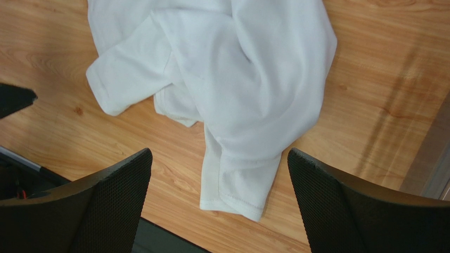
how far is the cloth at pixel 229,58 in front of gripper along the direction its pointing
4.8 inches
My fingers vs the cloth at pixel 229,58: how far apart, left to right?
right by 0.3 inches
